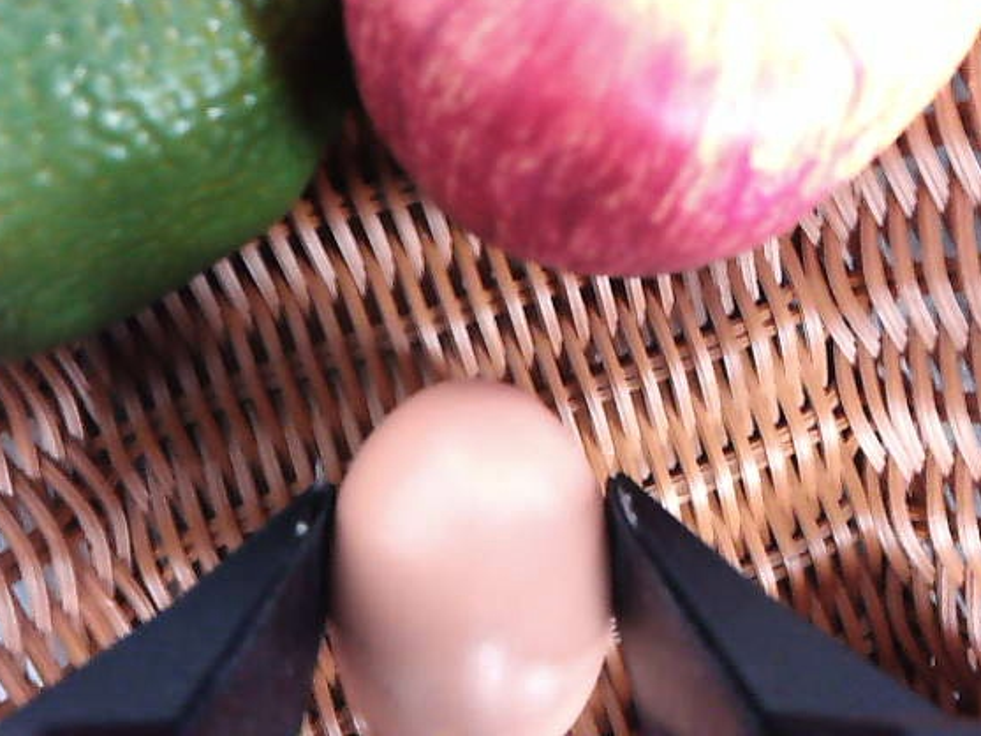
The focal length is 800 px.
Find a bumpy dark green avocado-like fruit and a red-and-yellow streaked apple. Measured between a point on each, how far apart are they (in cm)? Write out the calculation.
Bumpy dark green avocado-like fruit: at (69, 103), depth ≈ 8.6 cm
Red-and-yellow streaked apple: at (666, 67), depth ≈ 6.9 cm
Offset across the image ≈ 6.0 cm
Depth offset = 8.6 − 6.9 = 1.7 cm
Distance = √(offset across the image² + depth offset²) = √(6.0² + 1.7²) = 6.2 cm
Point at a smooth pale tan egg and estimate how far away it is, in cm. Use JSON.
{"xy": [471, 567], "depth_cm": 10.7}
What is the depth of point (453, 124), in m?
0.078
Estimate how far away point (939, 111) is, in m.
0.113
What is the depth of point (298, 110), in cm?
10.3
